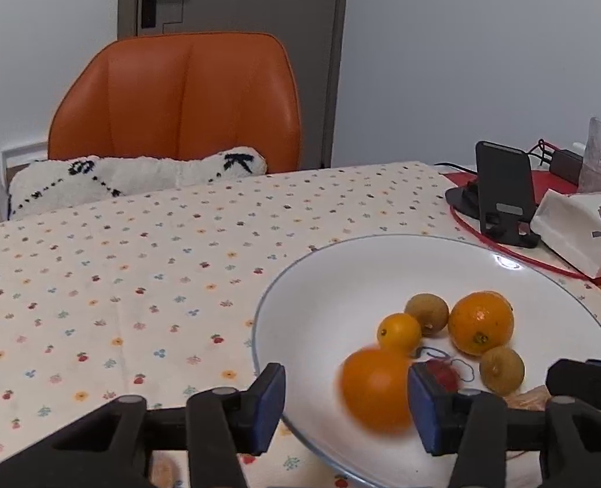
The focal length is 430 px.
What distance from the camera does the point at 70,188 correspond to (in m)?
0.63

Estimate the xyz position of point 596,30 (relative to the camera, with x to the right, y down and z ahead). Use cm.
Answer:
(59.6, -46.4, 66.0)

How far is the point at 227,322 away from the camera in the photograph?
270 mm

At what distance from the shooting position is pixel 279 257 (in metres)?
0.34

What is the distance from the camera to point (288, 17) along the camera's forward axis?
1.53 metres

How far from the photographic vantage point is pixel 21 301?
0.909 ft

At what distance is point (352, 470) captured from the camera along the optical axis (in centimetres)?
14.0

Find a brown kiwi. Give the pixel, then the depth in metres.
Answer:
[426, 314], 0.244 metres

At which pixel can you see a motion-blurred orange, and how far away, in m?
(377, 395), 0.185 m

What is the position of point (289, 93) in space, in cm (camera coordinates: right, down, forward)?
(-2.2, -23.9, 65.9)

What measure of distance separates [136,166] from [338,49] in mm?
1281

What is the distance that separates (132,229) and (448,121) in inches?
40.90

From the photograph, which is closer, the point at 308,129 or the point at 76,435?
the point at 76,435

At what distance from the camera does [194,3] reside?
1370mm

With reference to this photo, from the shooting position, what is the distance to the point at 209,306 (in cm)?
28.3

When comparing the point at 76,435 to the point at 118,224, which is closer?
the point at 76,435

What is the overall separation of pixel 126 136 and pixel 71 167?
0.13 meters

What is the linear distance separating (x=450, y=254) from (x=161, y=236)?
9.42 inches

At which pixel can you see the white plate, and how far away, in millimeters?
(329, 289), 264 millimeters

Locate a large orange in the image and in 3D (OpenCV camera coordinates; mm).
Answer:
(480, 321), at (101, 43, 224)

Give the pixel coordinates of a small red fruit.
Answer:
(442, 376)

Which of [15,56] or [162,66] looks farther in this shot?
[15,56]
